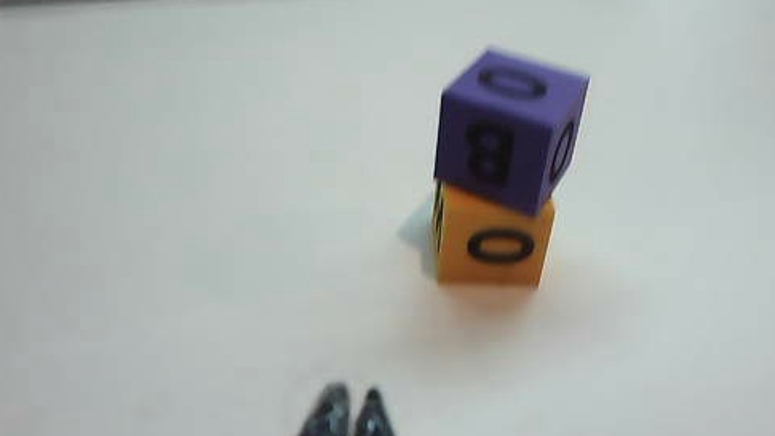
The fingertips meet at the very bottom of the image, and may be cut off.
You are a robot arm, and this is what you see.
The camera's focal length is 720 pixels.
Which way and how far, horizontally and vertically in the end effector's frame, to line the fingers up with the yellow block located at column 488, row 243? Aligning the claw with the yellow block located at column 488, row 243 in the end effector's frame takes 3.6 cm right and 13.1 cm down.
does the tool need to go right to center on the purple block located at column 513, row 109 Yes.
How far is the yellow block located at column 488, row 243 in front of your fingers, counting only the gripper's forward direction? 20.4 cm forward.
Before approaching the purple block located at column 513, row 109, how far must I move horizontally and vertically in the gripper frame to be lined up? The gripper should go 4.4 cm right and 6.1 cm down.
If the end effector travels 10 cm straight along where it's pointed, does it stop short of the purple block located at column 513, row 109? Yes.
